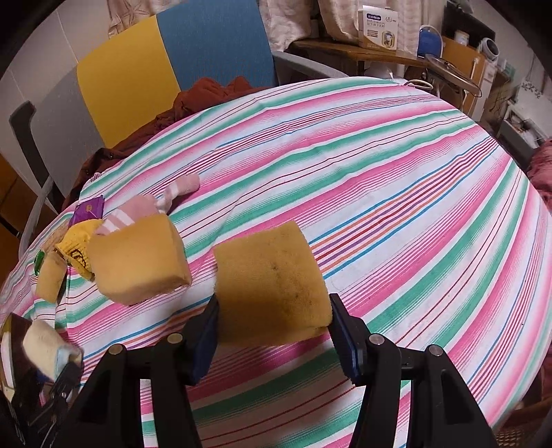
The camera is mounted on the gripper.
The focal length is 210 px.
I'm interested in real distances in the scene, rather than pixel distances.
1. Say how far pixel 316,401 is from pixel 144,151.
384 millimeters
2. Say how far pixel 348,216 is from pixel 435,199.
108 millimeters
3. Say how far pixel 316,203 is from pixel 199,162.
156 millimeters
